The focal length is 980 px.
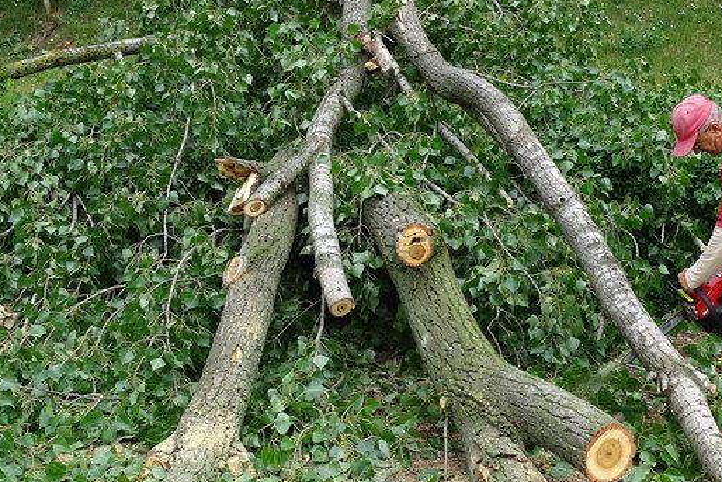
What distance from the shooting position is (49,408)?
4488 millimetres

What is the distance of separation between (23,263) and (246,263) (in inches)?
62.1

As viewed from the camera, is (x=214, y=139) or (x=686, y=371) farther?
(x=214, y=139)

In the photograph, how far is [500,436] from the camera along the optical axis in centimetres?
378

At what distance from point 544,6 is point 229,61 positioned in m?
2.17

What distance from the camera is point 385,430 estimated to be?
4275mm

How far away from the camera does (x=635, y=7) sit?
43.5ft

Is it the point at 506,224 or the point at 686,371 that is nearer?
the point at 686,371

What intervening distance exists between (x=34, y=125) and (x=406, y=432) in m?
3.26

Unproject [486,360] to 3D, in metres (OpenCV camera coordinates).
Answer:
(0.54, 0.52, 4.17)

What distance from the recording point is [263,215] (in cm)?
506

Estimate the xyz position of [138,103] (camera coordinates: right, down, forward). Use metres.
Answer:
(-1.33, -0.82, 5.98)

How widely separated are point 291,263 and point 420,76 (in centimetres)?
141

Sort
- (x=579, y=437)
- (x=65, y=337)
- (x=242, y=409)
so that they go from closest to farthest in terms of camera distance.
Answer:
(x=579, y=437)
(x=242, y=409)
(x=65, y=337)

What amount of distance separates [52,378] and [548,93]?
3168 millimetres

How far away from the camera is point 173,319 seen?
4.78m

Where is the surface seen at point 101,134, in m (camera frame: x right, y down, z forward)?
(-1.49, -0.61, 5.76)

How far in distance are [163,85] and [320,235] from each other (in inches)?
72.3

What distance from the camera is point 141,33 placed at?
7347 millimetres

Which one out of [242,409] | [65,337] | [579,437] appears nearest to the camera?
[579,437]

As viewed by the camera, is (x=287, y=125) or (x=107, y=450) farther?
(x=287, y=125)

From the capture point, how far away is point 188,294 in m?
4.80

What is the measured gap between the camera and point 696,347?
17.5 feet
